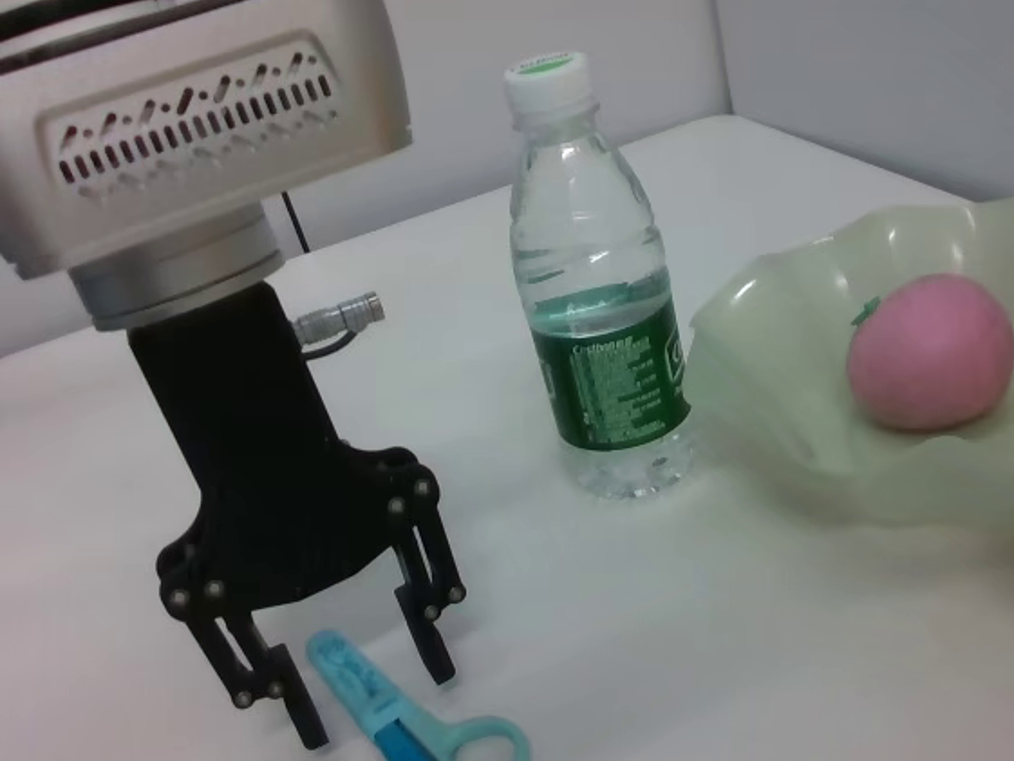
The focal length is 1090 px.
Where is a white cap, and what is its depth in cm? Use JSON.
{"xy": [548, 85], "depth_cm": 38.4}
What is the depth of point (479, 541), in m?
0.462
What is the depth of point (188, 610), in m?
0.325
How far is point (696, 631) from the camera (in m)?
0.388
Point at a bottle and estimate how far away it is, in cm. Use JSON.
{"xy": [588, 255], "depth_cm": 40.7}
